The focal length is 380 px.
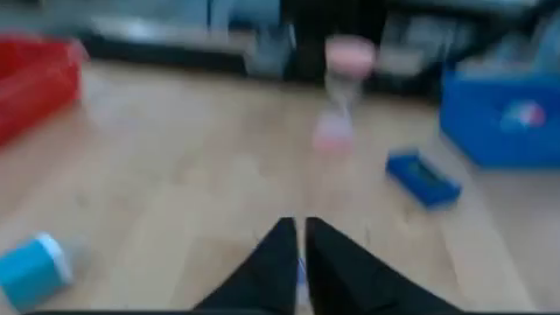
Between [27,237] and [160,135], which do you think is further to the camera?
[160,135]

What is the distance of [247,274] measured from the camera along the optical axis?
2.75 inches

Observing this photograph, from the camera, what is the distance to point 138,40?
1.857 feet

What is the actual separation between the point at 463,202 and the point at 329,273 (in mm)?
300

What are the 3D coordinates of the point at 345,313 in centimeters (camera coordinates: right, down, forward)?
(1.2, 2.8, 6.8)

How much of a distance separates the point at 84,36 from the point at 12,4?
3.763m

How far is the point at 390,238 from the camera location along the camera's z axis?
0.950 feet

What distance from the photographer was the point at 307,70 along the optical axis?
50.1 centimetres

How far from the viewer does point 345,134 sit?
37.5 centimetres

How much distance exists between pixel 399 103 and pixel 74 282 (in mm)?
414

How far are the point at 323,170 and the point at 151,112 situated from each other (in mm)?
204

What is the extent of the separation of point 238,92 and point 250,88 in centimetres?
2.1

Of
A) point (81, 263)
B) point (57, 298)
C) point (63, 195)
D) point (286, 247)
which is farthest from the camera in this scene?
point (63, 195)

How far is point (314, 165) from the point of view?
1.188 ft

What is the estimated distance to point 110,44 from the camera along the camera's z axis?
540mm

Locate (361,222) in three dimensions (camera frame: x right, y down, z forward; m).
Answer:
(0.064, 0.051, 0.301)

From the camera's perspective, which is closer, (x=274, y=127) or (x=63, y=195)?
(x=63, y=195)

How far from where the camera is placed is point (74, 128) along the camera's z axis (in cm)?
37.3

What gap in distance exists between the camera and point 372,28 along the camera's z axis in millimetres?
725

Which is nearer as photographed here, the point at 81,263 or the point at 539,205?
the point at 81,263

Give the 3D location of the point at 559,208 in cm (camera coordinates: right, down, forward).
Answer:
(24.7, 4.5, 34.2)

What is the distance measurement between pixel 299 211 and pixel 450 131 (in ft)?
0.726

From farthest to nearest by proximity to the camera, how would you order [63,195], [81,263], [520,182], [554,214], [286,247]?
[520,182] → [554,214] → [63,195] → [81,263] → [286,247]
